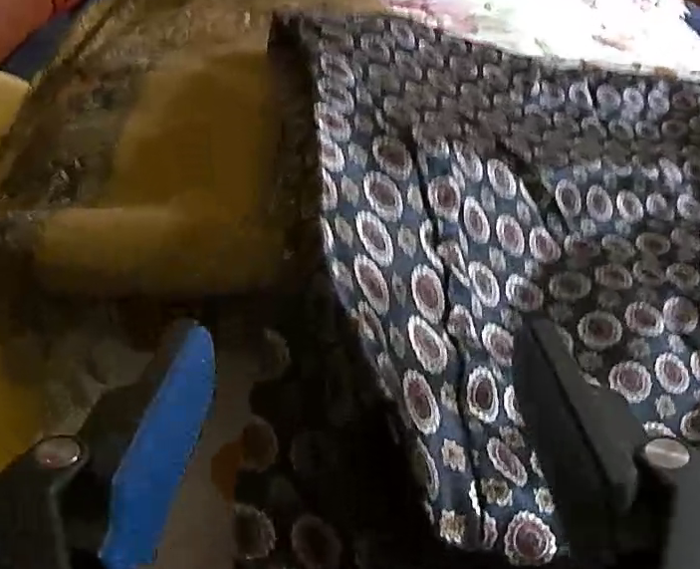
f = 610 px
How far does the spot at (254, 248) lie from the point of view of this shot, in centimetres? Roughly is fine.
18
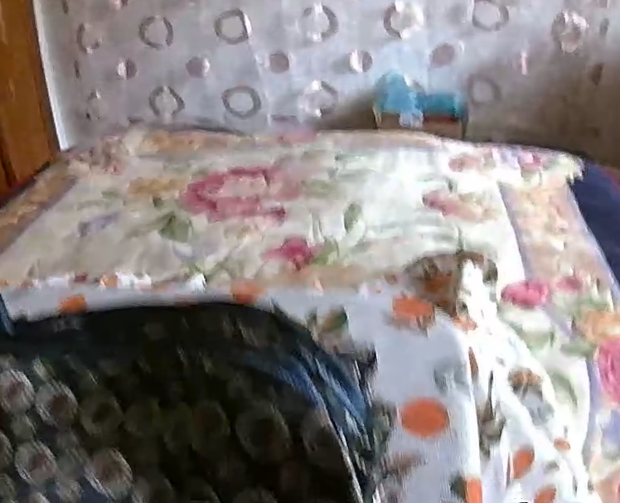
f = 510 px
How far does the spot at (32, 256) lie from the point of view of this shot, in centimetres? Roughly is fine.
88
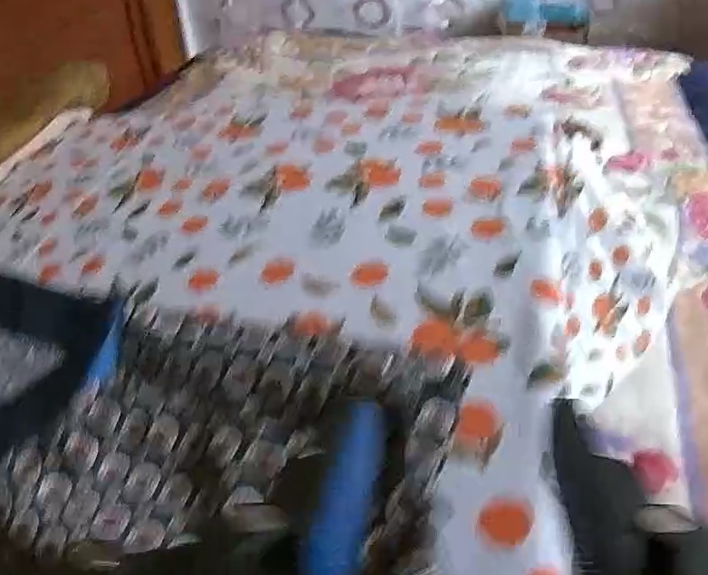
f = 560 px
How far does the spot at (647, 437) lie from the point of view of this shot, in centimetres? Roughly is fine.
49
